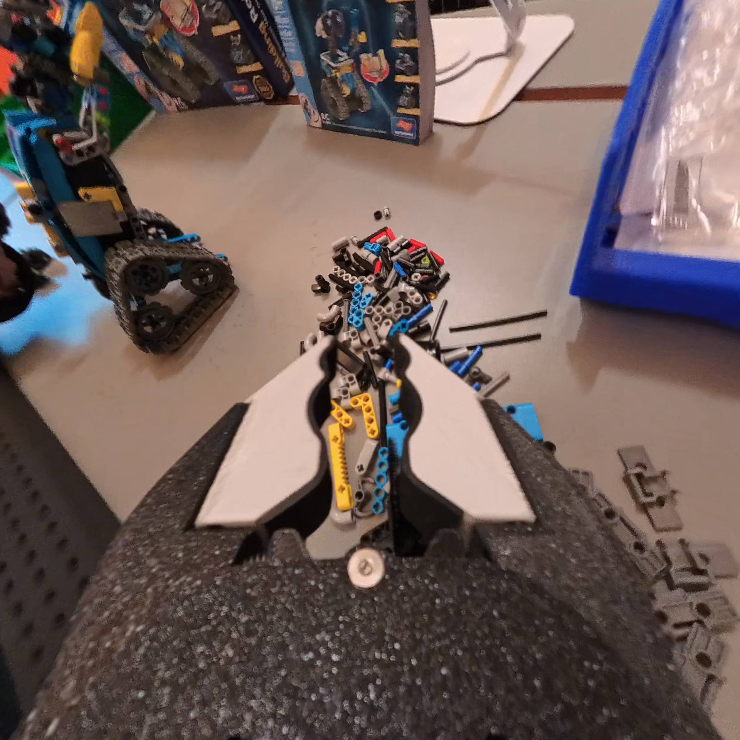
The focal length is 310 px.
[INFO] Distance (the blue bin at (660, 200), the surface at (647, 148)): 3.4 cm
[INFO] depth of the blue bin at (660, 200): 16.7 cm
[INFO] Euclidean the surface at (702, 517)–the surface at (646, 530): 2.4 cm
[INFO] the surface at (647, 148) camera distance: 17.5 cm
